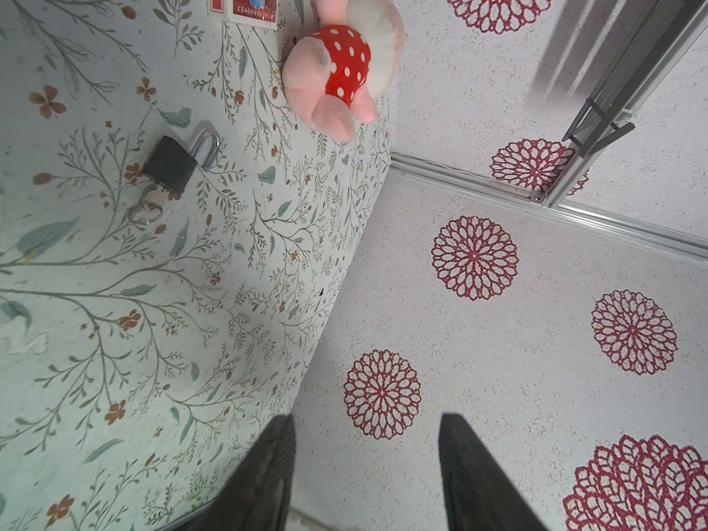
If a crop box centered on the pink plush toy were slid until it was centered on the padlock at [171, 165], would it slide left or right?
Left

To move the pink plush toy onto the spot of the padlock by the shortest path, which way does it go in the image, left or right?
Left

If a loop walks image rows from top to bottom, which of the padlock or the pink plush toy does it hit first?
The pink plush toy

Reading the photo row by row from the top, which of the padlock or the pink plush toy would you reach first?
The pink plush toy

